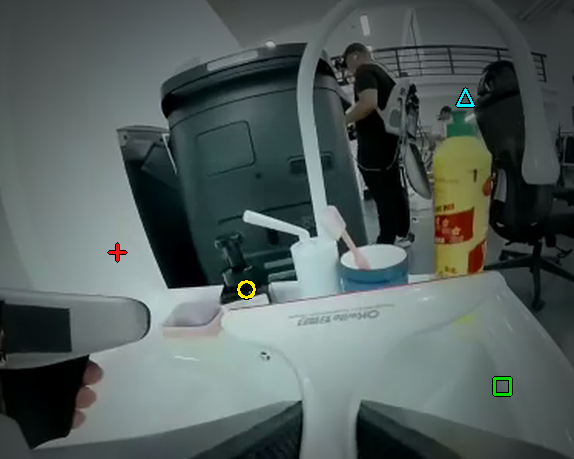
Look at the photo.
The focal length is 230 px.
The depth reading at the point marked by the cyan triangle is 155.6 inches.
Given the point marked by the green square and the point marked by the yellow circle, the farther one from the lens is the point marked by the yellow circle.
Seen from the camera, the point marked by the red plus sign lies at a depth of 18.8 inches.
